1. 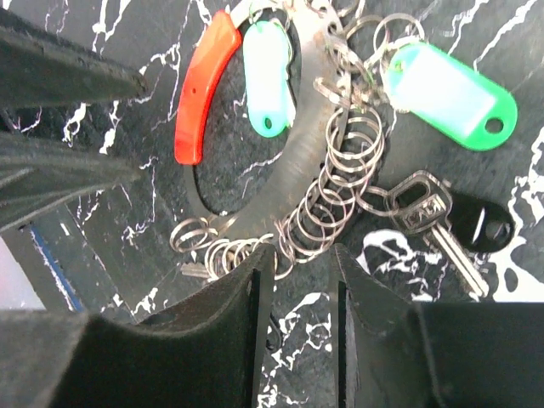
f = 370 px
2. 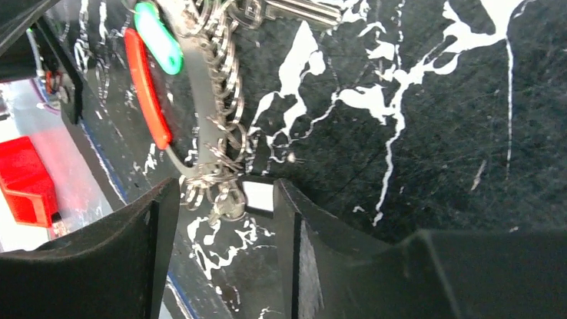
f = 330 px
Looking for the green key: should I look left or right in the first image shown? right
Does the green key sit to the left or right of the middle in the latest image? left
